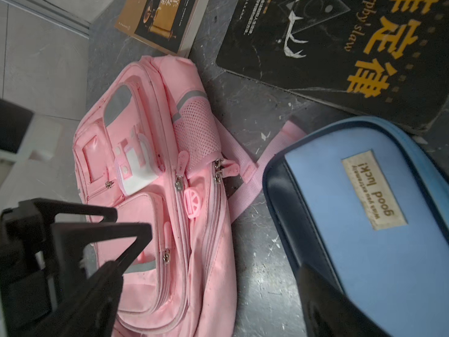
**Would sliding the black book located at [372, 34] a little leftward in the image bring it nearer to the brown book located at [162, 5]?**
Yes.

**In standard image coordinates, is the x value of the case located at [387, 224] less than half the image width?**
No.

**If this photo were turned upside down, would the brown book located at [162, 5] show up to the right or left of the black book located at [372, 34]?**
Right.

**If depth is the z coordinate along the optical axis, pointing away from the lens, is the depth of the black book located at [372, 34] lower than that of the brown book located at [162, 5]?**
Yes.

